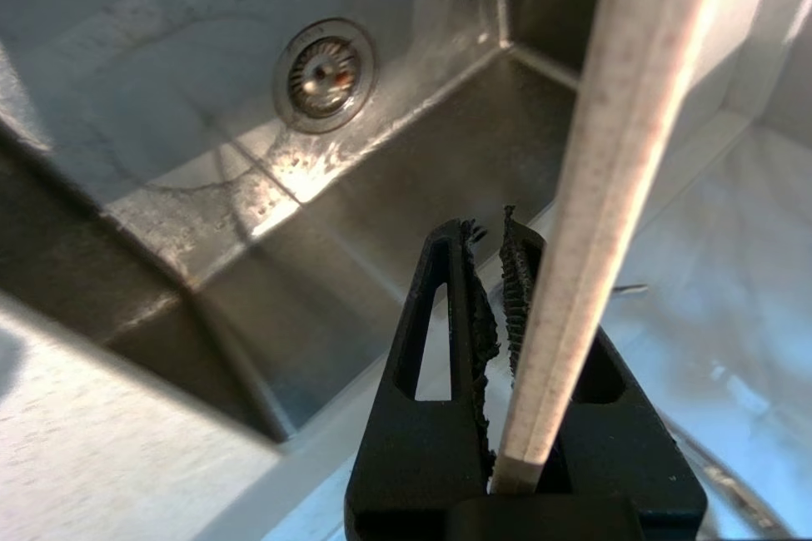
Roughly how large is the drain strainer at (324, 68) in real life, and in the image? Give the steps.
Actual size: about 10.9 cm
Endpoints: (324, 21), (324, 131)
Size in the image = 131 - 21 = 110 px
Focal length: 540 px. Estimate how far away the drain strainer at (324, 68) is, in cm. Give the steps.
Distance from the camera = focal length * actual size / size in the image = 540 * 10.9 / 110 = 53.5 cm
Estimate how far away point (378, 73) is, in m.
0.564
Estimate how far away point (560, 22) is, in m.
0.589
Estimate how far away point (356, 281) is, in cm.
53.9
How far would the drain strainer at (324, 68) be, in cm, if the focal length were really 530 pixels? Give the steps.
Distance from the camera = focal length * actual size / size in the image = 530 * 10.9 / 110 = 52.5 cm
